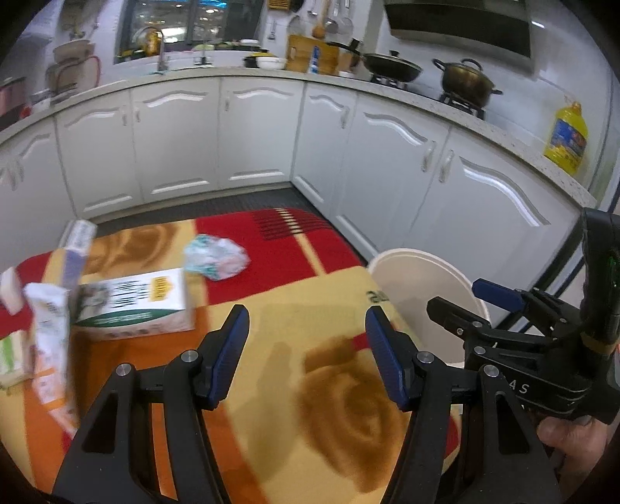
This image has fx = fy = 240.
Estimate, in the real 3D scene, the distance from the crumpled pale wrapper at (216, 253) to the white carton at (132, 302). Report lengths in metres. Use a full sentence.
Between the crumpled pale wrapper at (216, 253) and the white carton at (132, 302), the distance is 0.102 m.
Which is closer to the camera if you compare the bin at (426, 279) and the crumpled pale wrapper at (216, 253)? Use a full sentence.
Checking the bin at (426, 279) against the crumpled pale wrapper at (216, 253), the one with less depth is the crumpled pale wrapper.
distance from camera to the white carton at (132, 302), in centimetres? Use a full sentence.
The white carton at (132, 302) has a depth from the camera of 15.5 cm.
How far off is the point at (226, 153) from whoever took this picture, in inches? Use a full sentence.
From where the picture was taken, the point at (226, 153) is about 45.6 in away.
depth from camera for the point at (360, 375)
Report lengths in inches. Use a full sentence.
The point at (360, 375) sits 7.3 in from the camera.
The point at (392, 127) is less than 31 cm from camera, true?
no
